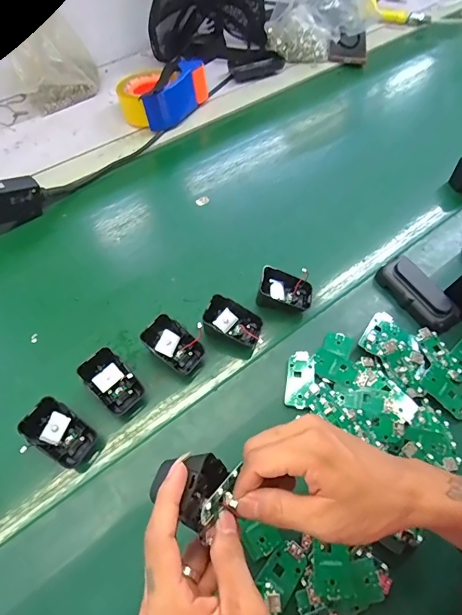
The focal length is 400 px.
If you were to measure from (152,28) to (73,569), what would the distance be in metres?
0.853

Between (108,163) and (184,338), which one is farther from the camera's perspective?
(108,163)

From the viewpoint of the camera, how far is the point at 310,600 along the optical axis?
34.1 centimetres

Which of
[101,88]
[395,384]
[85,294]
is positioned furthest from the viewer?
[101,88]

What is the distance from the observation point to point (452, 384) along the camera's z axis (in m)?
0.445

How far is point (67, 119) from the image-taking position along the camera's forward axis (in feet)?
2.355

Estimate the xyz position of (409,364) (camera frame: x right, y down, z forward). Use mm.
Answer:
(201, 65, 447)

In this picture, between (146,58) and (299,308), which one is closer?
(299,308)

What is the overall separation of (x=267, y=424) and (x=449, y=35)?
1053mm

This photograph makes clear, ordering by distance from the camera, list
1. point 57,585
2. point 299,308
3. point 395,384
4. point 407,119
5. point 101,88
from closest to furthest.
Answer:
point 57,585
point 395,384
point 299,308
point 101,88
point 407,119

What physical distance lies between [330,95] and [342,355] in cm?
67.4

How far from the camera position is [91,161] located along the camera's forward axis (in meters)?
0.631

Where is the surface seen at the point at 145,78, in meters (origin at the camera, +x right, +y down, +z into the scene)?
(-0.149, -0.401, 0.695)

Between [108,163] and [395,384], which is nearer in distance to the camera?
[395,384]

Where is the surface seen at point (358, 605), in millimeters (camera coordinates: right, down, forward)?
(109, 254, 339)

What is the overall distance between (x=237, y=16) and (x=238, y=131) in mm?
236

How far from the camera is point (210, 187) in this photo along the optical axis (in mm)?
641

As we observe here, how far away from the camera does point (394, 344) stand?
456 millimetres

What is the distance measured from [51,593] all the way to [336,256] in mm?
633

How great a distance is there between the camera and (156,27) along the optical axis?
0.746 meters

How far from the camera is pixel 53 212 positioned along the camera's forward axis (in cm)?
58.9

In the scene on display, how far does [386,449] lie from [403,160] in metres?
0.791

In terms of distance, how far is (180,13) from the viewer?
78.2cm
